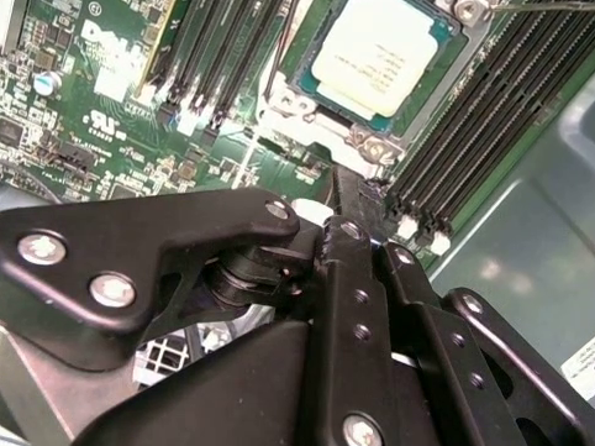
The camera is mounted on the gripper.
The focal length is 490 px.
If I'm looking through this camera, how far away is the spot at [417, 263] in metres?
0.131
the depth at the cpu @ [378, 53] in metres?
0.203
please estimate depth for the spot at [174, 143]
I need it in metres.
0.236
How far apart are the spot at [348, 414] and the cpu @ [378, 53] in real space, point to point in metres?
0.171
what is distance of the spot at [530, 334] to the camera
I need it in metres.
0.187
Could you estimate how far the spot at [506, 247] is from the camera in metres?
0.222
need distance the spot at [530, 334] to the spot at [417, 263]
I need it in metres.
0.087
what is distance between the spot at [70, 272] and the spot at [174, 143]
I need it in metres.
0.175
